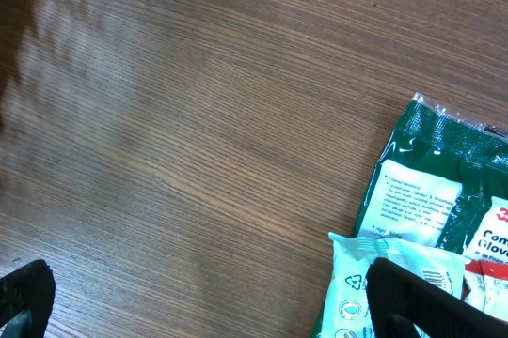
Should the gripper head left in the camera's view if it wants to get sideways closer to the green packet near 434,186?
no

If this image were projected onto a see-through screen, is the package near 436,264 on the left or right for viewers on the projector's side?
right

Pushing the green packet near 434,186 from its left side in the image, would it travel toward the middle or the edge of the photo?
the edge

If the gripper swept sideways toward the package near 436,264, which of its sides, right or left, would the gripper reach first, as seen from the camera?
left

